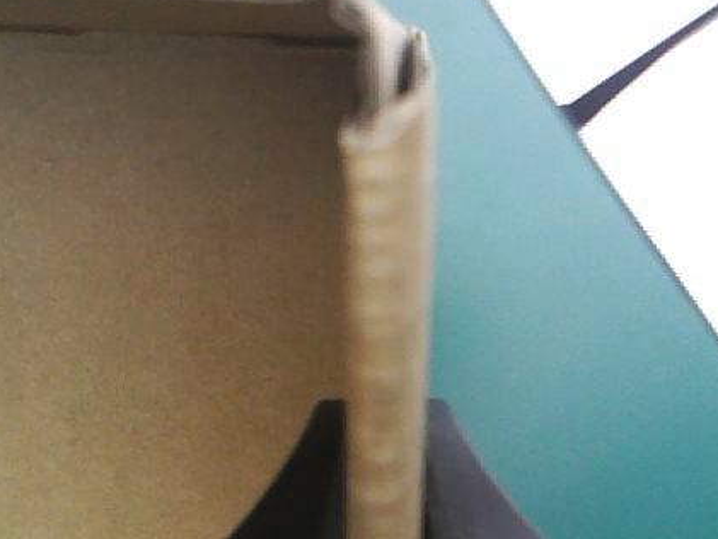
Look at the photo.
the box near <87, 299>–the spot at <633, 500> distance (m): 0.20
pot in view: Nope.
